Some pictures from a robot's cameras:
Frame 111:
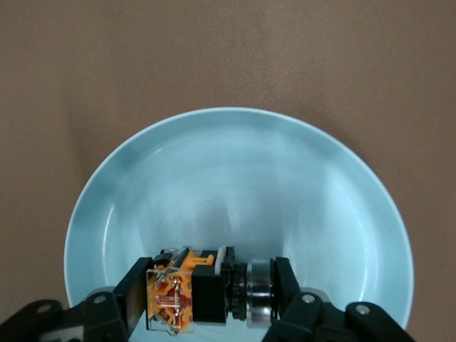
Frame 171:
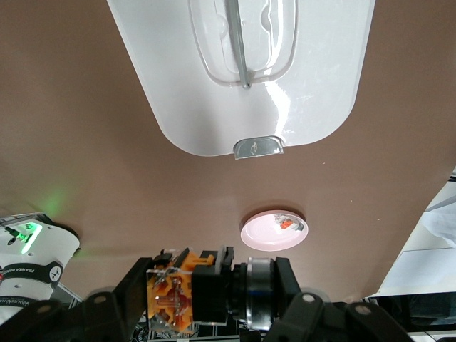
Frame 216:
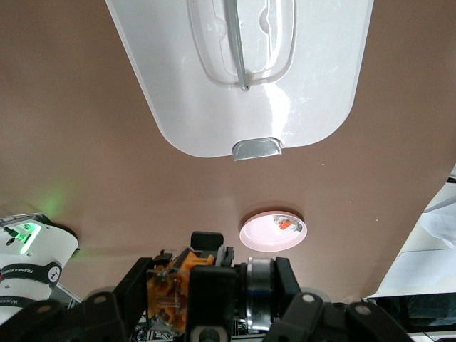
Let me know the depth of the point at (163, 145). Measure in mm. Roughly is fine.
about 546 millimeters
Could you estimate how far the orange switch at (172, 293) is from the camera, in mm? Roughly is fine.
about 134 millimeters
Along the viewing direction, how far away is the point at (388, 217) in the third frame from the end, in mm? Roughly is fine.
about 147 millimeters
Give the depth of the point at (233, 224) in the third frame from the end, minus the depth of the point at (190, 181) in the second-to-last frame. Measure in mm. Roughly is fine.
-457 millimeters
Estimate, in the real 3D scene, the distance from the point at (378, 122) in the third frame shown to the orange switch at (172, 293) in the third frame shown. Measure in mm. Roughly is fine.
about 515 millimeters
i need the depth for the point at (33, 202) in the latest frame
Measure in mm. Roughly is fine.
about 662 millimeters
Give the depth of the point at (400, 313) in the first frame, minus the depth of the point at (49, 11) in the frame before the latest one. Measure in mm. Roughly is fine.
-234 millimeters
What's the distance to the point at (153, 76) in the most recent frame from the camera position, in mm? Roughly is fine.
about 292 millimeters
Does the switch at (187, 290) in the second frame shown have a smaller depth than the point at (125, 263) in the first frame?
yes
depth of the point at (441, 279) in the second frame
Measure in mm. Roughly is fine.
about 1042 millimeters
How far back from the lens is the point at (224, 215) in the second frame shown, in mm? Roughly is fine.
about 712 millimeters
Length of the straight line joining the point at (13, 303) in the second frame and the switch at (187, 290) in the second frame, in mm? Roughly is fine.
about 708 millimeters
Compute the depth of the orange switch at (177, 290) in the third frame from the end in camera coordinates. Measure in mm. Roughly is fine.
about 139 millimeters
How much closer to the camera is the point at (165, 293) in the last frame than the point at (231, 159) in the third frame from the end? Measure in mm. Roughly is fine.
23 millimeters
